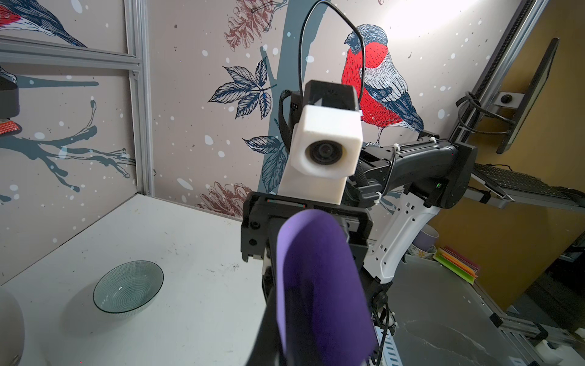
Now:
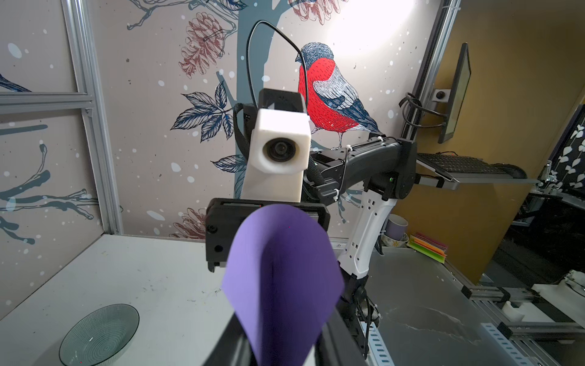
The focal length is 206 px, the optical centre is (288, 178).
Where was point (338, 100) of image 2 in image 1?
[384, 91]
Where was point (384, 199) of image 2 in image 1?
[426, 205]
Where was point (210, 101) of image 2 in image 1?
[250, 77]
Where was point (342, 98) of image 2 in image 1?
[389, 89]
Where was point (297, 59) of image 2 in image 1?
[347, 42]
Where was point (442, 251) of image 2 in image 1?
[472, 271]
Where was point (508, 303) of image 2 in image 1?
[545, 342]
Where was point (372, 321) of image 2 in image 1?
[388, 328]
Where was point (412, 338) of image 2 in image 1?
[429, 355]
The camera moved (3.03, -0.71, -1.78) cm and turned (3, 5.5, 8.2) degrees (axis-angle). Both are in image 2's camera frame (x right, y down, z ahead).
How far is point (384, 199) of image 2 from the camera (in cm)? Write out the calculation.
Match in image 1: (426, 205)
Lens distortion: small
With the camera's turn undone = (426, 205) rotated by (-3, -5.5, -8.2) degrees = (403, 197)
Parallax in x = 403 - 384 = 19 px
Pixels from centre = 403 - 288 = 115 px
Depth = (focal length * move right - pixels from centre * move ahead) / parallax = (206 * 3.03 - 115 * (-1.78)) / 19 = (624.18 - (-204.7)) / 19 = 828.88 / 19 = 43.6 cm
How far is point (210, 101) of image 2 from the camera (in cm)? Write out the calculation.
Match in image 1: (250, 77)
Lens distortion: small, but non-square pixels can throw off triangulation
Depth ≈ 65.4 cm
